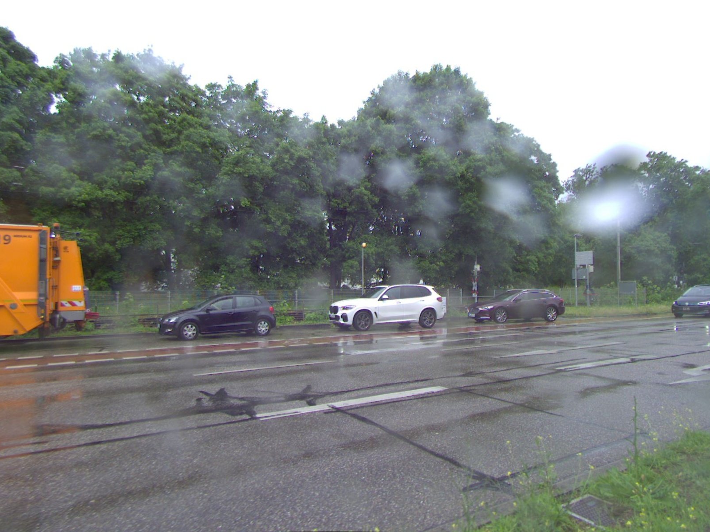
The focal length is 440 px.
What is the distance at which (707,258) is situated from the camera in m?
58.4

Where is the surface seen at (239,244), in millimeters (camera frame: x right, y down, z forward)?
(-8008, -1419, 29879)

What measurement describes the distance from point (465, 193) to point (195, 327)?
88.1 feet

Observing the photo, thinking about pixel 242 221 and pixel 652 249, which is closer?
pixel 242 221

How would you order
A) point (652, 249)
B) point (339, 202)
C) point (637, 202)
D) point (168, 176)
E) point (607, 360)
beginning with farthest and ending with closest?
point (637, 202), point (652, 249), point (339, 202), point (168, 176), point (607, 360)

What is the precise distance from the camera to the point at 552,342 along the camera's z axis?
11.2 meters

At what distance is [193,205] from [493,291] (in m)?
28.8

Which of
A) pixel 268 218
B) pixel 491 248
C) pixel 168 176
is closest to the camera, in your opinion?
pixel 168 176

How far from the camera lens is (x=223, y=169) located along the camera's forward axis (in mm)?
26483

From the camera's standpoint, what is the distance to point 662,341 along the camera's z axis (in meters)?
10.8

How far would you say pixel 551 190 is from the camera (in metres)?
46.3

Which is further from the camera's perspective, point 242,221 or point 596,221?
point 596,221

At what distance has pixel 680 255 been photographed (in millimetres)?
61304

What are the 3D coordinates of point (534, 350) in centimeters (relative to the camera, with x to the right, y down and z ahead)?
(390, 177, 966)

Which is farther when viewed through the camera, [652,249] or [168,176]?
[652,249]

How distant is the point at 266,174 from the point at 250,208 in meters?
5.67

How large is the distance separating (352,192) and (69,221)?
63.1 ft

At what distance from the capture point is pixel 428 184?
128 feet

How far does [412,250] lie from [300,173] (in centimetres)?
1184

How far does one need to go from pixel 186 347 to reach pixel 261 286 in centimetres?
1650

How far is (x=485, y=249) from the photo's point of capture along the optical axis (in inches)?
1515

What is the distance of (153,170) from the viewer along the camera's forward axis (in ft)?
86.3

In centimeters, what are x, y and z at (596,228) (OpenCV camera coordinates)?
(3247, -488, 6055)
